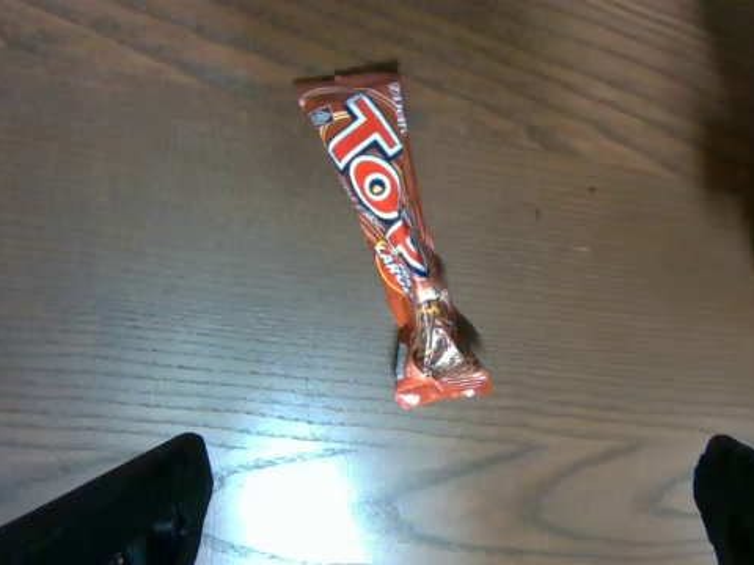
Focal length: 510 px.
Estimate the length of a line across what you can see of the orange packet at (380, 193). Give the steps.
Real span ≈ 17.1 cm
Opposite edges: (345, 76), (442, 399)
Span in the image = √((442 - 345)² + (399 - 76)²) = 337 px
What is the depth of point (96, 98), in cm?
22.3
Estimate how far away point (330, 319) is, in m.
0.271
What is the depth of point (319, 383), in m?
0.275
